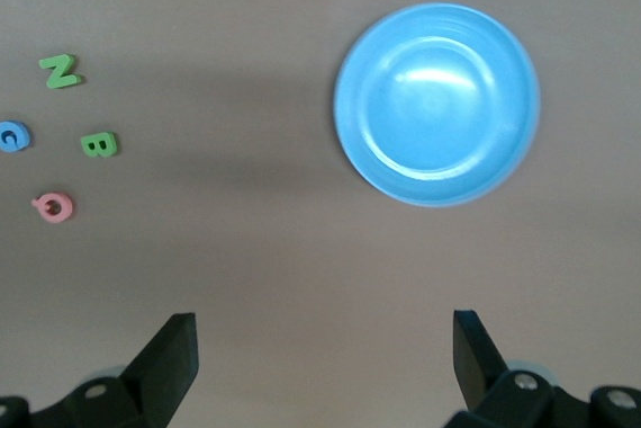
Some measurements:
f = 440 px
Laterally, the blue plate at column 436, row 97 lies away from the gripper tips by 4 in right.
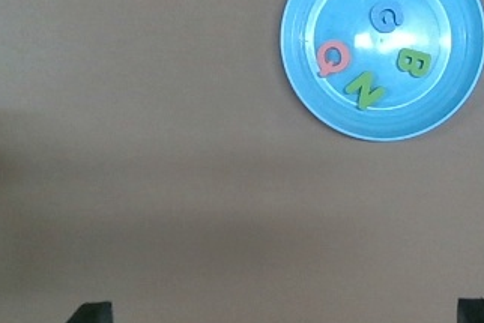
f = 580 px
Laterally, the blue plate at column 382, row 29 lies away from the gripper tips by 3 in right.
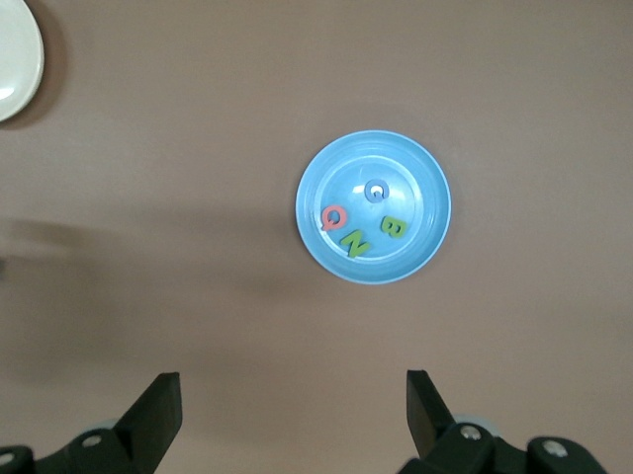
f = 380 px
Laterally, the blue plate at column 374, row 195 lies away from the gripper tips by 3 in right.
